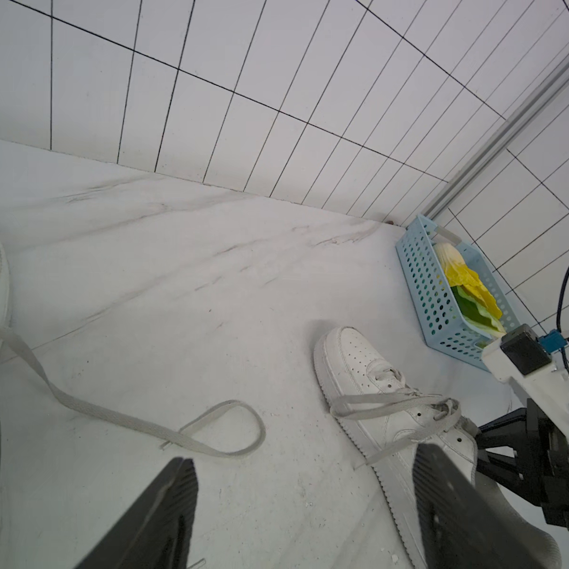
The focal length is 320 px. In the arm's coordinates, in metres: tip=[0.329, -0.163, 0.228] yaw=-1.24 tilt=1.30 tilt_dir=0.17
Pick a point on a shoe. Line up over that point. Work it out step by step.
Shoe: at (389, 417)
Where the gripper would land: (139, 558)
Offset right in the picture ≈ 0.200 m
Offset up in the picture ≈ 0.112 m
Picture right, in the arm's axes = (cos(yaw), sin(yaw)) = (cos(-1.24), sin(-1.24)) = (0.325, -0.946)
Picture up, in the arm's axes = (-sin(yaw), cos(yaw)) = (0.946, 0.325)
Move = offset right × picture right + offset up × picture up = 0.200 × (0.325, -0.946) + 0.112 × (0.946, 0.325) = (0.171, -0.153) m
Target = tip + move = (0.329, -0.163) + (0.171, -0.153) = (0.500, -0.316) m
Distance to move = √(0.171² + (-0.153)²) = 0.229 m
Lined up to begin with (within 0.02 m)? 0.229 ≥ 0.02, so no
